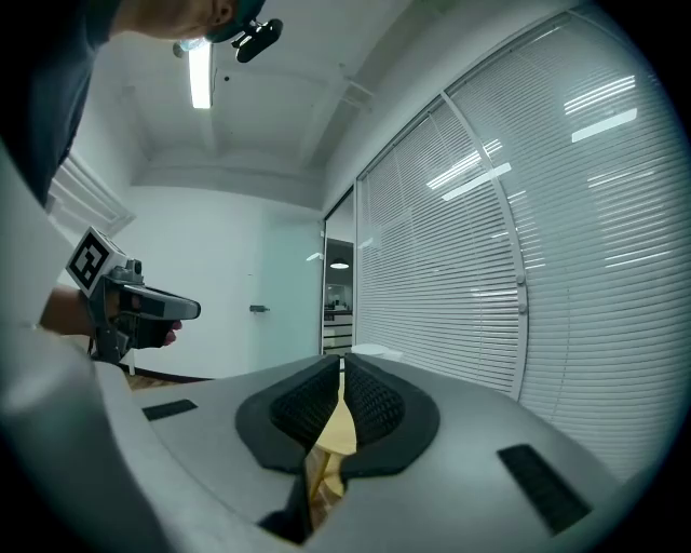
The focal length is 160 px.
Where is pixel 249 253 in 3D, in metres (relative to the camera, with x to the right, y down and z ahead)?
(-1.284, -0.264, 1.990)

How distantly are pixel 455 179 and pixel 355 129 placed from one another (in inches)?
74.11

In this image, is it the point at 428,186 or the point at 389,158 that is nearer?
the point at 428,186

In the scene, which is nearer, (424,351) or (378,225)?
(424,351)

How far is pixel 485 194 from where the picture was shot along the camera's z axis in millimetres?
587

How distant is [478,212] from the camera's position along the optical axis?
62.1 centimetres

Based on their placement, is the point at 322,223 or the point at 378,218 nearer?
the point at 378,218

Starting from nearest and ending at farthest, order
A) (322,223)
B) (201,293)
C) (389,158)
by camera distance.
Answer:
(389,158), (201,293), (322,223)

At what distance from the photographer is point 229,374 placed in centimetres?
162.7

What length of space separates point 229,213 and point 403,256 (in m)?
2.322

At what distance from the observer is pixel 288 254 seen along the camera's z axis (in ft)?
7.263

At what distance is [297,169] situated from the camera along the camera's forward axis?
8.314 feet

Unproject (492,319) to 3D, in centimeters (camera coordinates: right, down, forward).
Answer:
(61.4, 19.3, 53.3)

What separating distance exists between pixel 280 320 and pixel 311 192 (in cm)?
208.1

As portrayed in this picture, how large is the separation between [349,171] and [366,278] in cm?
140.8

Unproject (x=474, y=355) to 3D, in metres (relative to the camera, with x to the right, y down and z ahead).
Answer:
(0.570, 0.368, 0.568)

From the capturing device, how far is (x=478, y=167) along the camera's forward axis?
59.9cm

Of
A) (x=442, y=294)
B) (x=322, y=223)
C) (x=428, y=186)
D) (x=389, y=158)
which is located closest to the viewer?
(x=442, y=294)

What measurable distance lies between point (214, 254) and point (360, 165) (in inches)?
83.07

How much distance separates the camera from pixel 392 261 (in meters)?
1.124

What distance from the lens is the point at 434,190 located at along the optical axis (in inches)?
33.32

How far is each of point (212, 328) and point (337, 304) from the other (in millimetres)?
1939

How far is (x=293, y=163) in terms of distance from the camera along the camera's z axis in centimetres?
251.0
